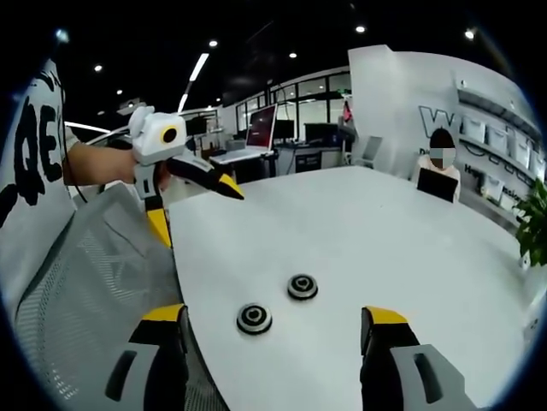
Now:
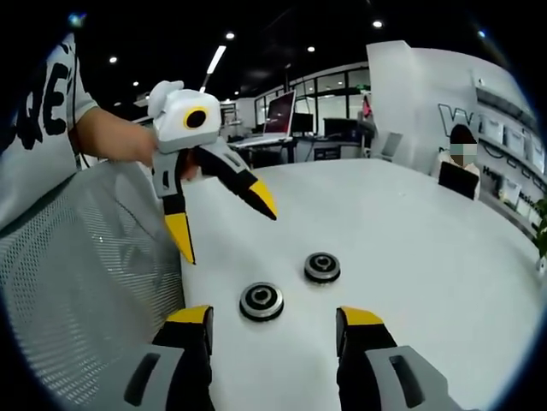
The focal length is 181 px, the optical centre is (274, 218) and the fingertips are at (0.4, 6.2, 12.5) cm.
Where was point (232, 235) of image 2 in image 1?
[221, 257]
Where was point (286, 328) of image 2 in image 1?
[275, 341]
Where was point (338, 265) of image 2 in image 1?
[316, 284]
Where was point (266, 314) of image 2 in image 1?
[258, 329]
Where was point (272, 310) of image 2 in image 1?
[263, 325]
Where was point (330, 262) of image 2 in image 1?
[308, 282]
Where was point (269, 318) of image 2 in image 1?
[261, 331]
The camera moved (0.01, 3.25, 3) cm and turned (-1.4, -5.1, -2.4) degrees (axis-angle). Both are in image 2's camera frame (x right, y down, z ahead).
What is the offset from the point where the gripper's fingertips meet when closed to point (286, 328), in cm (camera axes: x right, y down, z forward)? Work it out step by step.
Same point in image 1: (275, 341)
Lens distortion: too large to triangulate
Depth: about 15.1 cm
Right of the camera: about 1.1 cm
Down from the camera: about 10.5 cm
Offset = (right, down, depth) - fingertips = (1.1, 10.5, 15.1) - (0.4, 6.2, 12.5) = (0.7, 4.3, 2.6) cm
Between the fingers? no
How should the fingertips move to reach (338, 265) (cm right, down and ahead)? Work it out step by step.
Same point in image 1: (316, 284)
Lens distortion: too large to triangulate
Depth: about 20.0 cm
Right of the camera: about 7.6 cm
Down from the camera: about 5.6 cm
Offset = (right, down, depth) - fingertips = (7.6, 5.6, 20.0) - (0.4, 6.2, 12.5) = (7.2, -0.6, 7.5) cm
Between the fingers? no
